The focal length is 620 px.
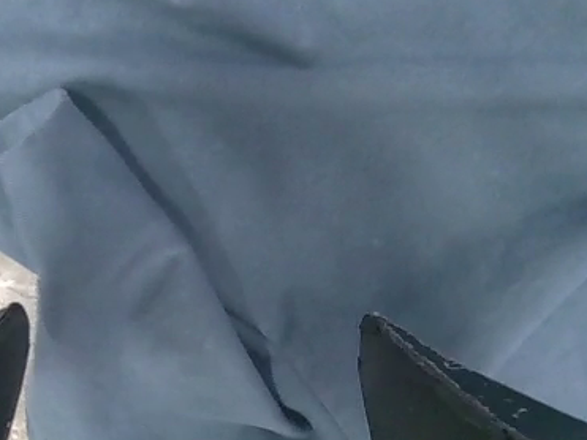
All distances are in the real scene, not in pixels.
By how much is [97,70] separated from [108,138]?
0.02 meters

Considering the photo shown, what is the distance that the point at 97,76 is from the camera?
0.18 m

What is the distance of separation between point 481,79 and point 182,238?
0.10 metres

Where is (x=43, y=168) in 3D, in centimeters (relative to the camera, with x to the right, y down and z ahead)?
(-7.5, -1.6, 17.9)

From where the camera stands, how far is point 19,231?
0.18 meters

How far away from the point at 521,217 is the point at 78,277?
0.474 feet

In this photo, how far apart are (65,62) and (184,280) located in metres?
0.08

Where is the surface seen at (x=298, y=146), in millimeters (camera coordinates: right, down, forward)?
(1, -23, 197)

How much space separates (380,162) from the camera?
20.2 centimetres

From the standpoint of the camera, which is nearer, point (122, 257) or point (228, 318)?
point (122, 257)

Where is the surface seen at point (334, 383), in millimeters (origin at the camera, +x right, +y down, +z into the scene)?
(15, 60, 229)

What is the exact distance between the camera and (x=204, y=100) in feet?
0.62

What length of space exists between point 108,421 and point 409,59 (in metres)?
0.16

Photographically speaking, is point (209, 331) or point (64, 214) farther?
point (209, 331)

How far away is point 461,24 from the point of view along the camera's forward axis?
0.19 meters

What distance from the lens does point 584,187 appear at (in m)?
0.21

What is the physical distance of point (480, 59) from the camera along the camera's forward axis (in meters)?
0.19

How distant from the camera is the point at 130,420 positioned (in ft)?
0.71

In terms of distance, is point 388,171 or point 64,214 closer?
point 64,214

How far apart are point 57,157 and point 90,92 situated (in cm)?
2.2

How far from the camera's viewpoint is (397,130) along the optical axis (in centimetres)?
19.9
